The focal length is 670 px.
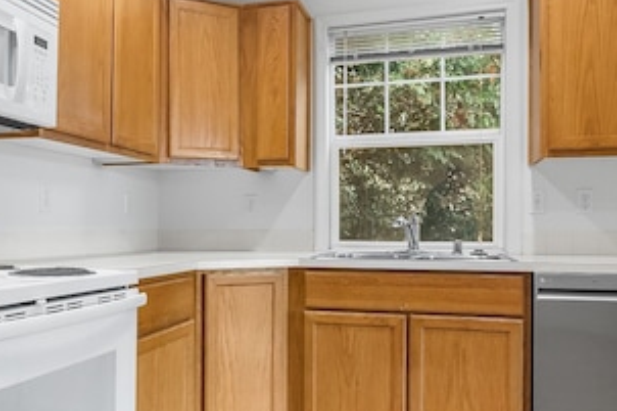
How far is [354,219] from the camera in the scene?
3563mm

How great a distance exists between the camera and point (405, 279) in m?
2.81

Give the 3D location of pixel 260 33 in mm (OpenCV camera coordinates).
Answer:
(-243, -838, 3282)

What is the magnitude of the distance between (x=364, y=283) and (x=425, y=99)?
117 centimetres

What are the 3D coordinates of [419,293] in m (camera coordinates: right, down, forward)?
(0.45, 0.36, 2.80)

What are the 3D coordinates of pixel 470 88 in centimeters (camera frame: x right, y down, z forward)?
(80, -58, 349)

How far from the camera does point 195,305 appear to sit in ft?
8.62

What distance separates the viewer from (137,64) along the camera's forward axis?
2771 mm

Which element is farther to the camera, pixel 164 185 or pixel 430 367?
pixel 164 185

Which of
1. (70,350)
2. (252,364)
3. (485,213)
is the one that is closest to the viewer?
(70,350)

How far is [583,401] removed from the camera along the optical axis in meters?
2.66

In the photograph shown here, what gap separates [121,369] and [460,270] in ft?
4.84

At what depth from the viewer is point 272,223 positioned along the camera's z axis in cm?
357

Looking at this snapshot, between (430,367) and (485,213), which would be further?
(485,213)

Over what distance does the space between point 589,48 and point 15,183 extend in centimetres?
241

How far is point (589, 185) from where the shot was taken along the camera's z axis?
3.28m

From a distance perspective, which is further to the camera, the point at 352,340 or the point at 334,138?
the point at 334,138

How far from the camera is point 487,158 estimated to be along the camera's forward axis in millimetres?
3448

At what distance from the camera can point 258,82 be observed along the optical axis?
10.8 feet

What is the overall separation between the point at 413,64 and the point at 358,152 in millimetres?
528

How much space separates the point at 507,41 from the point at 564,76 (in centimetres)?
47

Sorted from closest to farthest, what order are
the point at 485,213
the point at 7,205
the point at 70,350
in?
1. the point at 70,350
2. the point at 7,205
3. the point at 485,213

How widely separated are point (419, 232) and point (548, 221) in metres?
0.59
